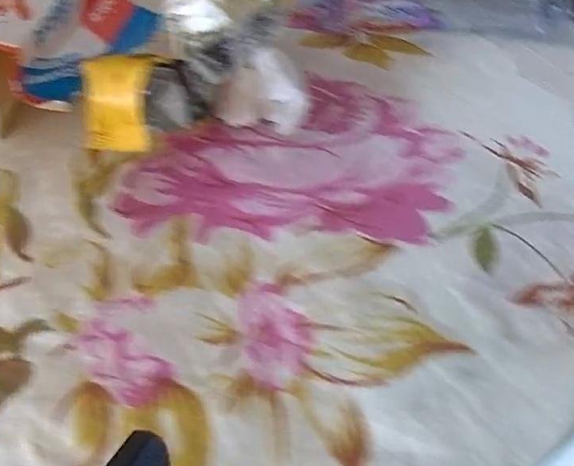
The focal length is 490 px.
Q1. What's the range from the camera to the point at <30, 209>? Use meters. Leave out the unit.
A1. 0.218

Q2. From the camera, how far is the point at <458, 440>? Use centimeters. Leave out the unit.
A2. 16.1

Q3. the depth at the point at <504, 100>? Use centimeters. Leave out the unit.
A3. 29.2

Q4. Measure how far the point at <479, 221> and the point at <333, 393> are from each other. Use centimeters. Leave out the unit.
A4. 11.3

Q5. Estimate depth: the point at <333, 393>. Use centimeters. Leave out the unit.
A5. 17.2

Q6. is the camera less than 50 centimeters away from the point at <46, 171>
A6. yes

